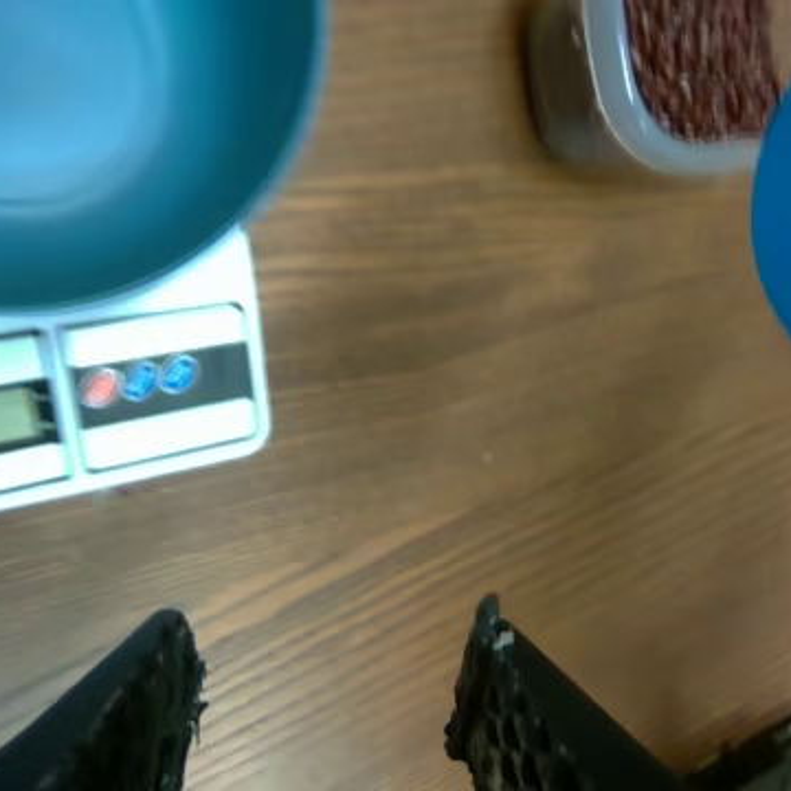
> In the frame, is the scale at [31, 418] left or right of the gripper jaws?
left
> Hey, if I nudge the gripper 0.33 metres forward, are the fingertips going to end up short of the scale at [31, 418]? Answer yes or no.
no
